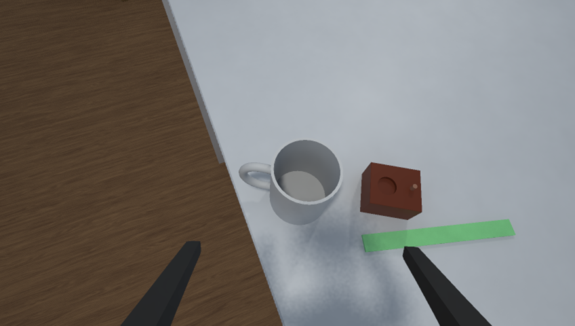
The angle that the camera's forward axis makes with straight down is 25 deg.
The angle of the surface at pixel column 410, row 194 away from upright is 90 deg.
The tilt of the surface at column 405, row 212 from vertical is 1 deg.
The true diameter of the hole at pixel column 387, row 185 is 0.9 in.
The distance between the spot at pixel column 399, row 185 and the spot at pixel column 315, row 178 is 4.1 in.
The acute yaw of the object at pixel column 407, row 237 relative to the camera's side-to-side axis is 7 deg.
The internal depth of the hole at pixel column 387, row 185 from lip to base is 0.2 in.
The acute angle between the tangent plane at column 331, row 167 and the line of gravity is 0 deg.
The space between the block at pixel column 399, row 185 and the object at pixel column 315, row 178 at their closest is 1.7 in.
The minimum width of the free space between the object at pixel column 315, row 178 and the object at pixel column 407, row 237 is 2.1 in.
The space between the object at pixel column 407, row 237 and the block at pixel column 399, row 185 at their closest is 0.5 in.
